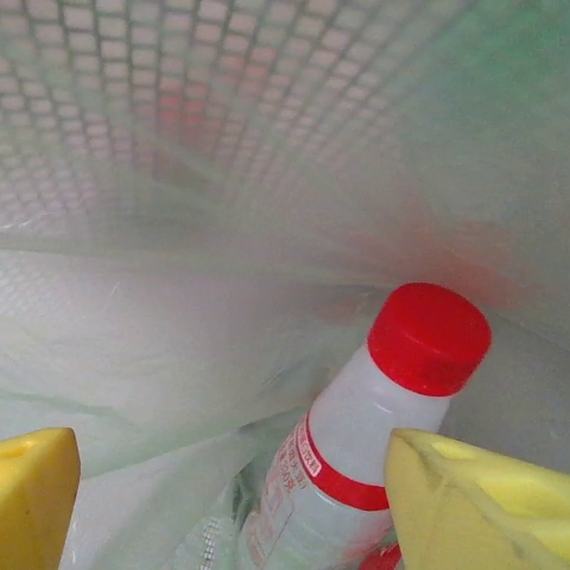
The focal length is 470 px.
the red-capped bottle at pixel (x=359, y=439) left-right offset relative to the gripper: right by 1.7 inches
TCP approach distance the red-capped bottle at pixel (x=359, y=439): 1.8 inches
